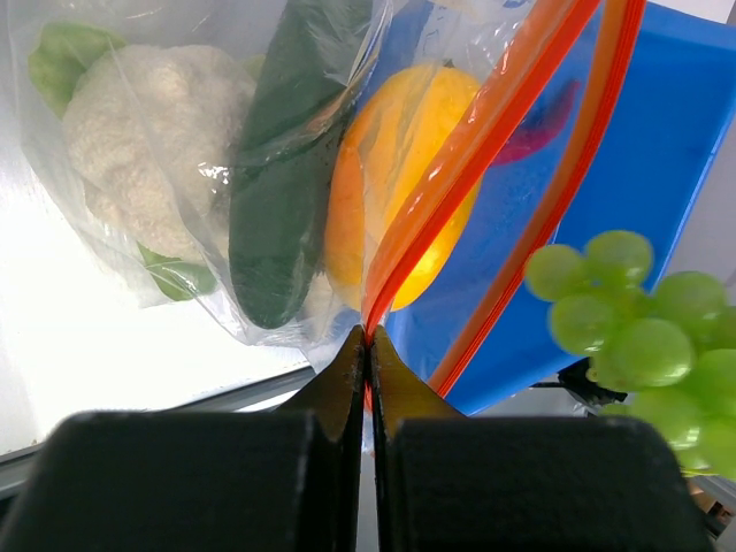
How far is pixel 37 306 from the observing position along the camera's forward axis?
26.6 cm

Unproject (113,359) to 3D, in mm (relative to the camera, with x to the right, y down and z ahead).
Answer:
(-176, 58, 308)

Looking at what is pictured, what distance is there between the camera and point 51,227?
0.253m

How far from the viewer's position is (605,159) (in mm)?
494

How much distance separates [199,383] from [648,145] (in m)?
0.486

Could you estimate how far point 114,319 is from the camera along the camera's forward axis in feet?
0.971

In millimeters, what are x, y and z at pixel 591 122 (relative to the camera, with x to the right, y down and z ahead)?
(68, -47, 136)

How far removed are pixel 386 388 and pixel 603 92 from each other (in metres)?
0.109

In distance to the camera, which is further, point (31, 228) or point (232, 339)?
point (232, 339)

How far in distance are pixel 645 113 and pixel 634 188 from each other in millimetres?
76

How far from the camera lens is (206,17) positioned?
0.834 ft

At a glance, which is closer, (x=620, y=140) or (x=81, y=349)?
(x=81, y=349)

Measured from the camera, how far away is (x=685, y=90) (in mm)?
412

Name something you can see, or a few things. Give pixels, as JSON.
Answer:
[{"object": "dark green cucumber", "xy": [288, 173]}, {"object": "yellow squash", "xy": [397, 196]}, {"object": "white cauliflower", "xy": [150, 150]}]

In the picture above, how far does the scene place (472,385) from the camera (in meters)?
0.357

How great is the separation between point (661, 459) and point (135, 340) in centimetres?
33.6

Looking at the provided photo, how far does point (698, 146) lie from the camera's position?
1.361 ft

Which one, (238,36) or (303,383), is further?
(303,383)
